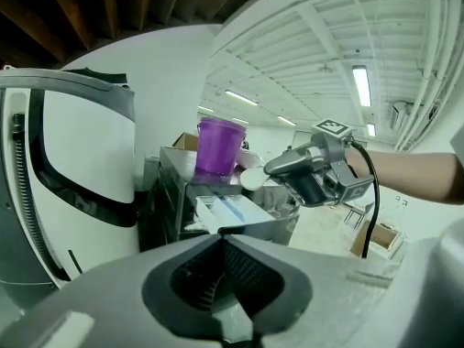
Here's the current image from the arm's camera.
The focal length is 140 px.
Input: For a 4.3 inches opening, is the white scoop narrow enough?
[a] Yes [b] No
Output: a
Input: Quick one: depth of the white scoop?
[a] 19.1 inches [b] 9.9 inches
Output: b
